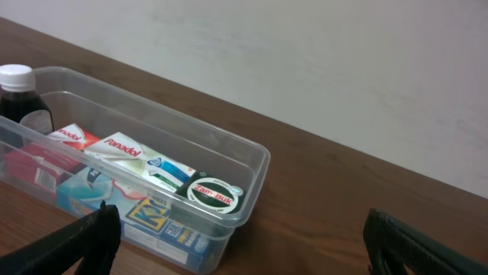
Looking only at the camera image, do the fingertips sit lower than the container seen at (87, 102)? Yes.
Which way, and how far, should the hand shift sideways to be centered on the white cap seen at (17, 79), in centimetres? Centering the tool tip on the white cap seen at (17, 79) calls for a sideways translation of 25 cm left.
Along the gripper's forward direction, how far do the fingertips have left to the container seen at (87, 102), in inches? Projected onto the approach axis, the distance from the fingertips to the container seen at (87, 102) comes to 10 in.
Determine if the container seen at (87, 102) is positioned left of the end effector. Yes.
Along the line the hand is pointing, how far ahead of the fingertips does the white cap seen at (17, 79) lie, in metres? The fingertips would draw even with the white cap seen at (17, 79) after a forward move of 0.20 m.
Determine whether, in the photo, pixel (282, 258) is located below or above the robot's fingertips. In the photo, pixel (282, 258) is below the robot's fingertips.
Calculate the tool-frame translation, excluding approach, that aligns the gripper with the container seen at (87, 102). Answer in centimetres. In the gripper's own frame, pointing the fingers straight at the container seen at (87, 102) calls for a shift of 22 cm left and 3 cm down.
